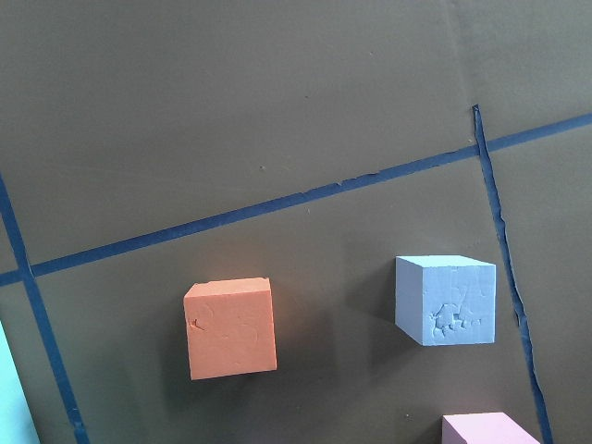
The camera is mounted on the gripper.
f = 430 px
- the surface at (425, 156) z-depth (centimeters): 37.8
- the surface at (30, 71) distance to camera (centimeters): 33.6
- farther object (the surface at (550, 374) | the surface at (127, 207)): surface at (550, 374)
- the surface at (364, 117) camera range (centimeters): 37.0
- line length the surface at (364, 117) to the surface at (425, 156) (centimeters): 6.4
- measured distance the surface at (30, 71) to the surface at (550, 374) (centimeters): 52.4
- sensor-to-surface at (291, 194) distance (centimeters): 36.7
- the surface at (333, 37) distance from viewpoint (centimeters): 36.3
